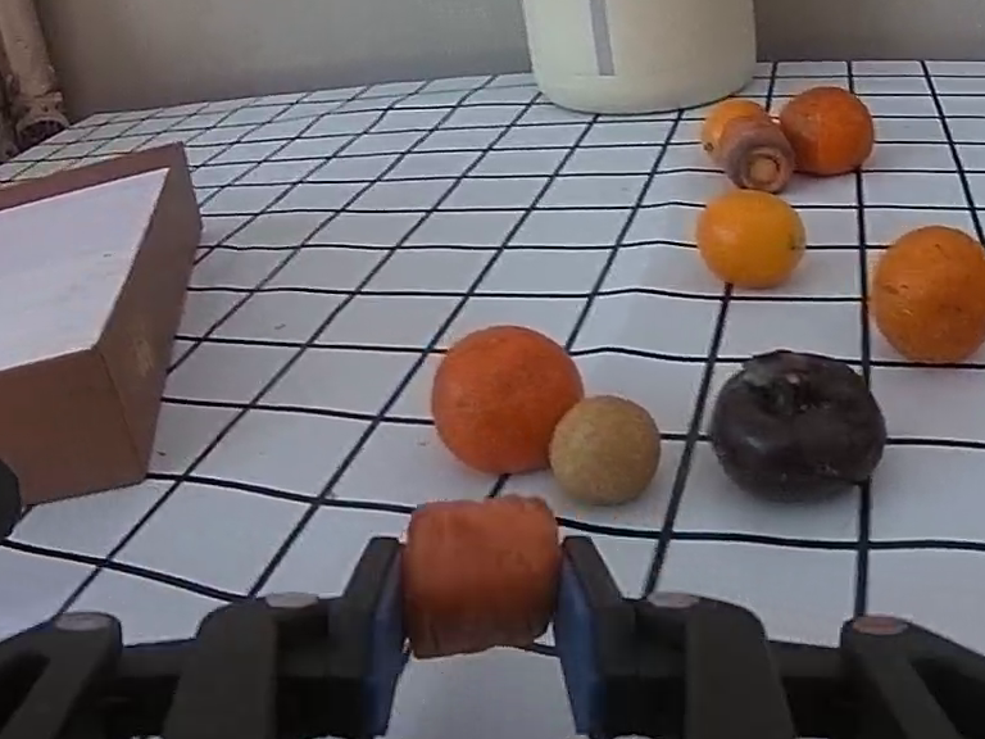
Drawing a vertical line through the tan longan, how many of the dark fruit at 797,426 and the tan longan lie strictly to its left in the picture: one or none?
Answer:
none
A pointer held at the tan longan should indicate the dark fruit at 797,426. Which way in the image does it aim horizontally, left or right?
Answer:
right
